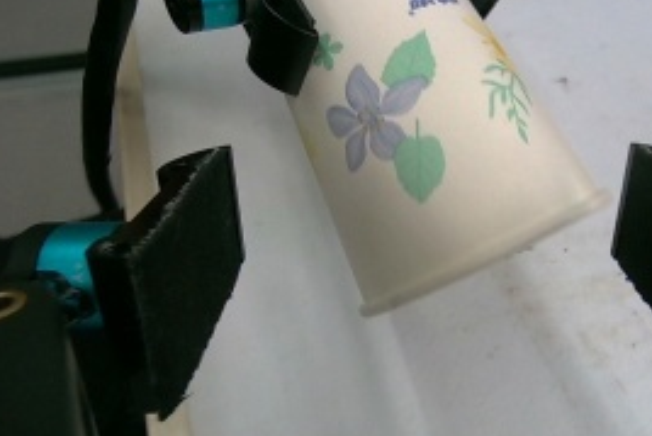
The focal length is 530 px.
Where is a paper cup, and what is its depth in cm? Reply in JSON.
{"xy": [453, 176], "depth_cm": 10.7}
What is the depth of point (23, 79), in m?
1.32
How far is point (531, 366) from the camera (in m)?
0.22
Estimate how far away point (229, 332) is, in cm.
22.3
